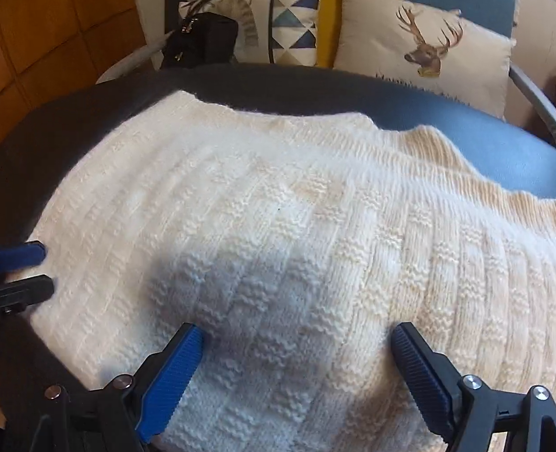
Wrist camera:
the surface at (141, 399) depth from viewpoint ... 6.6 centimeters
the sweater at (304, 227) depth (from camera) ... 16.2 centimeters
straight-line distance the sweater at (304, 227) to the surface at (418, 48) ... 67.4 centimeters
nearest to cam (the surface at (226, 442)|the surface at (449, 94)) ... the surface at (226, 442)
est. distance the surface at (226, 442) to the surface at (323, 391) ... 5.2 centimeters
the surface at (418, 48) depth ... 52.2 centimeters
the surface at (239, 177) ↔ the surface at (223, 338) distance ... 11.6 centimeters
